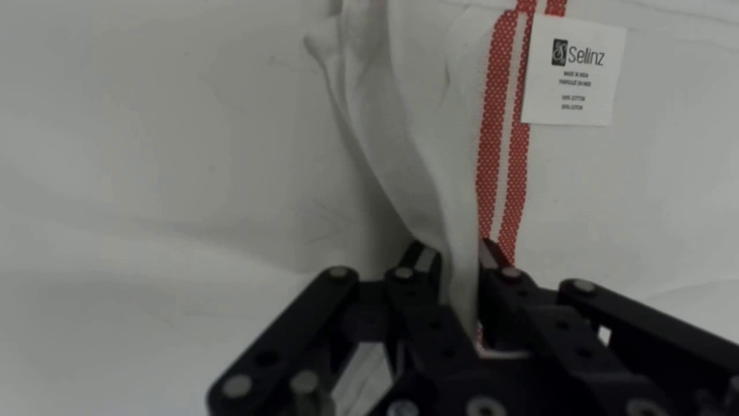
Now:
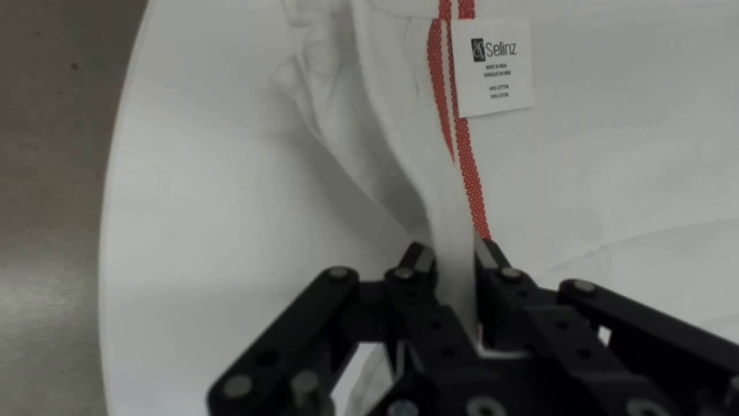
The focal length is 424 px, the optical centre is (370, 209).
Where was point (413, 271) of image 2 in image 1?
on the gripper
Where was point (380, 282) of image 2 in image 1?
on the gripper
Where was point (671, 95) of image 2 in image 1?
[539, 243]
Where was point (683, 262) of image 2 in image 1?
out of view
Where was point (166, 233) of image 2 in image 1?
out of view
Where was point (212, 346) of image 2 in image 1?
out of view
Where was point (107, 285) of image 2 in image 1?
out of view
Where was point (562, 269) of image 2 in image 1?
out of view
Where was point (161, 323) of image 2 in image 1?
out of view
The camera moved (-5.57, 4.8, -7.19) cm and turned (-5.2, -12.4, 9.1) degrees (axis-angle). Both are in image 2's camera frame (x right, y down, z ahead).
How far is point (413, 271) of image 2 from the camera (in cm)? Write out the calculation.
Match in image 1: it moves with the camera, so can't triangulate
Depth by eye ~ 13.1 cm
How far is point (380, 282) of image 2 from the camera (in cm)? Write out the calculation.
Match in image 1: it moves with the camera, so can't triangulate
Depth by eye ~ 12.5 cm
